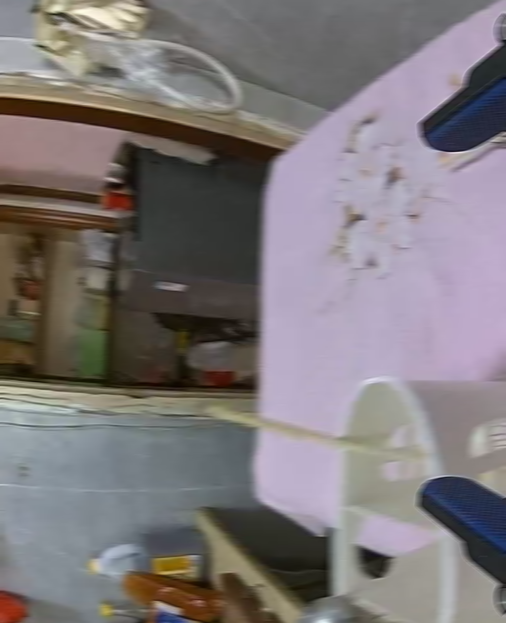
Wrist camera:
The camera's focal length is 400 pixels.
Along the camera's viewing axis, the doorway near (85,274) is 1.97 meters out.
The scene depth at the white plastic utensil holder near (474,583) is 0.12 meters.
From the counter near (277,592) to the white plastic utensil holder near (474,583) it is 0.43 meters.
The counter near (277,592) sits 0.45 meters from the camera.
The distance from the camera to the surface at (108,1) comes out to 0.61 meters.
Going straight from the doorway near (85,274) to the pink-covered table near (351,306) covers 1.87 meters.
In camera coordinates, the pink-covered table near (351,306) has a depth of 0.39 meters.
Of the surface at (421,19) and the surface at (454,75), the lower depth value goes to the surface at (454,75).
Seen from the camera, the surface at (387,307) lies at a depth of 0.34 meters.
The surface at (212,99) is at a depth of 0.92 meters.
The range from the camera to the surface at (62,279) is 2.01 meters.
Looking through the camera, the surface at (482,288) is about 0.25 meters away.
